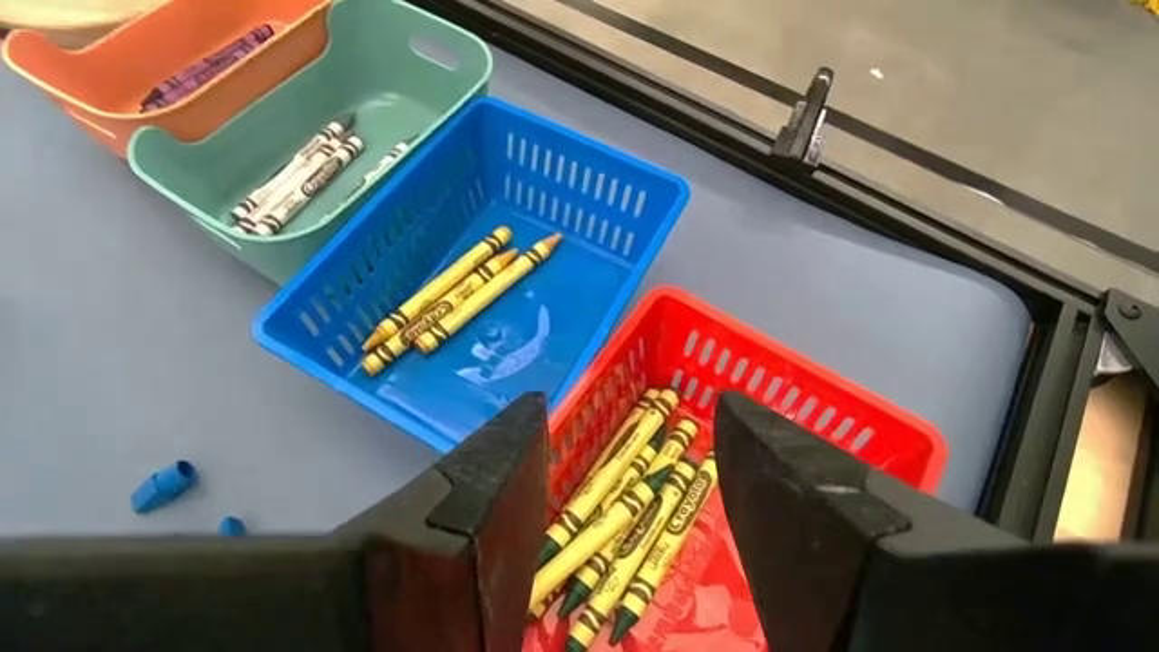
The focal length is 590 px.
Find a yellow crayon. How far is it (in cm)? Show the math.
Position in the image: (484, 250)
Opposite edges: (362, 348), (509, 230)
Apparent size = √((509 − 362)² + (348 − 230)²) = 189 px
Actual size ≈ 9.0 cm
Distance from the camera = focal length × actual size ÷ apparent size = 590 × 9.0 ÷ 189 = 28.1 cm
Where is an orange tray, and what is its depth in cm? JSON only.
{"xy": [98, 78], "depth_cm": 31.2}
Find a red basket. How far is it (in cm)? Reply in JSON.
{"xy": [681, 346], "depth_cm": 23.5}
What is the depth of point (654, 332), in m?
0.231
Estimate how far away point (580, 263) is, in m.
0.297
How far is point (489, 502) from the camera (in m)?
0.066
